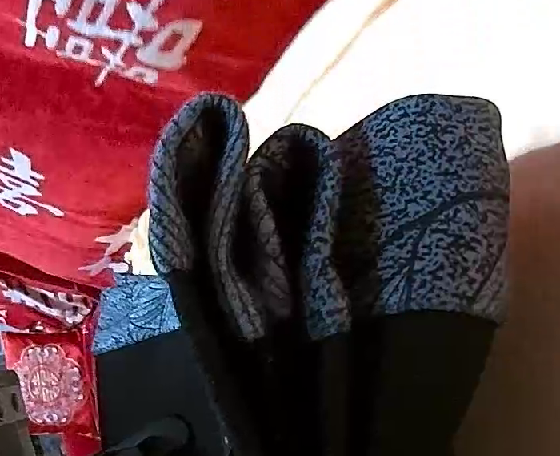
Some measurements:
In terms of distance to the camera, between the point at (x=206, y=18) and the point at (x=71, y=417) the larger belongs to the point at (x=71, y=417).
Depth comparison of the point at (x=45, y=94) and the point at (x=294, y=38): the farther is the point at (x=45, y=94).
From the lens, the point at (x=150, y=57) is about 35.1 cm away.
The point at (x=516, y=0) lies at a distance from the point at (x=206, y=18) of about 19.9 cm.
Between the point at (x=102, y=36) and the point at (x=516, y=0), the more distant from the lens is the point at (x=102, y=36).
